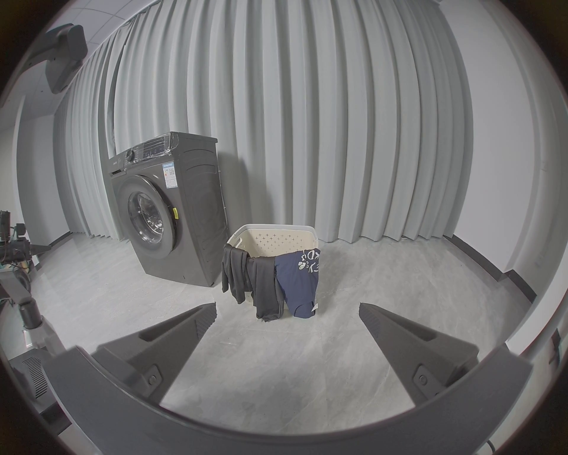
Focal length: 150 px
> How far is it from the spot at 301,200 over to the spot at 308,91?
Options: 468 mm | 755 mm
755 mm
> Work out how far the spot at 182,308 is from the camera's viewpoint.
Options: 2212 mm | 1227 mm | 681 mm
681 mm
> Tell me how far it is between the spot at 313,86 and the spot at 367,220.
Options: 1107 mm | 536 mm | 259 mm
1107 mm
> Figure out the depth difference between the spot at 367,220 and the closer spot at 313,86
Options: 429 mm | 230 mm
429 mm
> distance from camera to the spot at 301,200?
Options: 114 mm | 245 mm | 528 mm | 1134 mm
1134 mm
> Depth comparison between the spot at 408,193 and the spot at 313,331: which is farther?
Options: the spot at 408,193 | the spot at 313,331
the spot at 408,193
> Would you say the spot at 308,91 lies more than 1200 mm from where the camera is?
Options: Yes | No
No
